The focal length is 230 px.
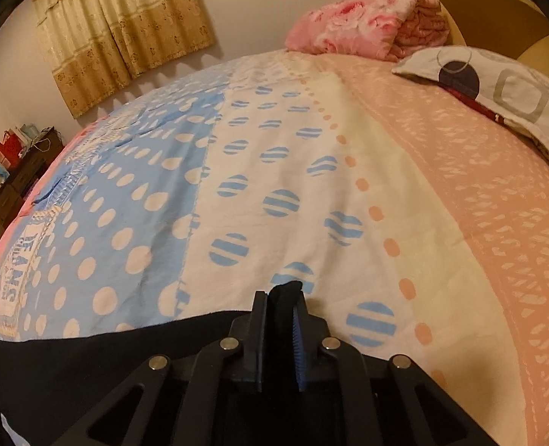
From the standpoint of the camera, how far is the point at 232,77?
0.55m

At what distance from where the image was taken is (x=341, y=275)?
0.14 meters

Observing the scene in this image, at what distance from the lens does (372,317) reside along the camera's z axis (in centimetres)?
11.9

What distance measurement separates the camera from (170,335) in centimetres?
12.6

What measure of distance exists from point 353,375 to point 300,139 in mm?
235

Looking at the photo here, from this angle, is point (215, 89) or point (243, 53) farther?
point (243, 53)

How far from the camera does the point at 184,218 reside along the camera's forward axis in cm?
20.5

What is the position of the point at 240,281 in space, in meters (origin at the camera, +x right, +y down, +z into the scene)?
(-0.023, 0.039, 0.153)

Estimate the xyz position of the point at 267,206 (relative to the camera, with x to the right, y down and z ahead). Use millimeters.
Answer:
(-6, -13, 191)

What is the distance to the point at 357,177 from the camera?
19.2cm

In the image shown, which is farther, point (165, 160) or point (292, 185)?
point (165, 160)

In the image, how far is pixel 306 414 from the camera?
0.08 meters

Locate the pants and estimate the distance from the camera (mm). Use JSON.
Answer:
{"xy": [285, 293], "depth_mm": 126}

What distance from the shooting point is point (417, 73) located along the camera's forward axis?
30.2 cm

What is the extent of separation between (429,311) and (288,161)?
0.18 meters

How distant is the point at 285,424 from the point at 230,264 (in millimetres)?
112

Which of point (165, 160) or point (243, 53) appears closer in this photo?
point (165, 160)

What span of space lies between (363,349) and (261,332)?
0.212ft
